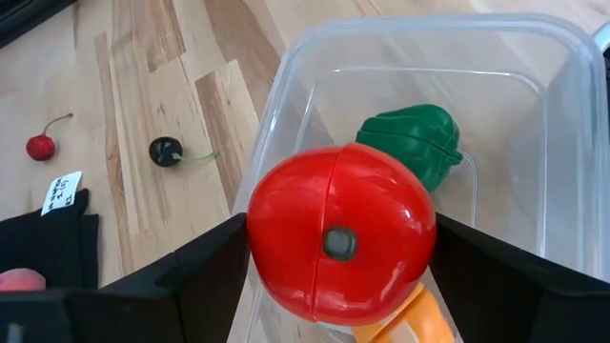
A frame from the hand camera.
Question: Using a heat-style depth colormap where near is light and far is dark, would the green toy pepper at x=410, y=141 or the red toy tomato at x=339, y=242 be the darker patch? Answer the green toy pepper at x=410, y=141 or the red toy tomato at x=339, y=242.
Answer: The green toy pepper

Question: Cropping slivers off the image's upper edge, which object is lost sooner, the red toy tomato at x=339, y=242 or the green toy pepper at x=410, y=141?
Answer: The green toy pepper

Question: Printing this photo line by line beginning at the top, would the green toy pepper at x=410, y=141 start printing earlier than the red toy tomato at x=339, y=242?
Answer: Yes

